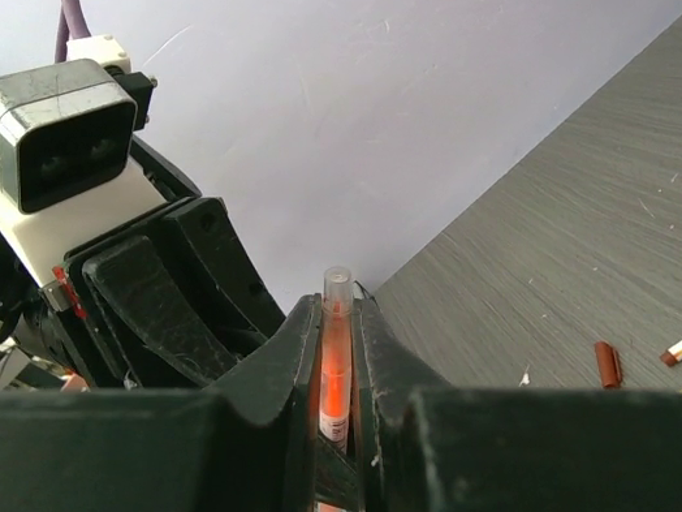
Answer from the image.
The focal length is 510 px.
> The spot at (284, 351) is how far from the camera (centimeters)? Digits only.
10.1
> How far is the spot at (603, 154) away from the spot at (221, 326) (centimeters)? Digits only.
54.5
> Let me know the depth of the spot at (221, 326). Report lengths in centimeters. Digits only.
20.0
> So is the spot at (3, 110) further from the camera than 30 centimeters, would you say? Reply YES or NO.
NO
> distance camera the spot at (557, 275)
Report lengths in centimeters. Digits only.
51.1
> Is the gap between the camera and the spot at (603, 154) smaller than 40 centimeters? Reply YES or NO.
NO
